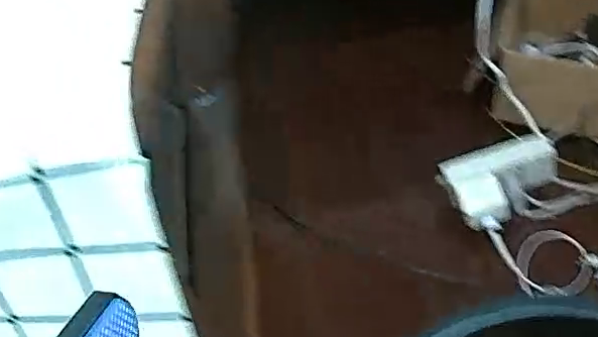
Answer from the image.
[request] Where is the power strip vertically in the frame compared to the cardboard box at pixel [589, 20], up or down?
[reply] down
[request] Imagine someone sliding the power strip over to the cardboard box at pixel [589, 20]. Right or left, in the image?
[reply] right
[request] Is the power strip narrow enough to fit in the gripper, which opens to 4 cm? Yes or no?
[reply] no
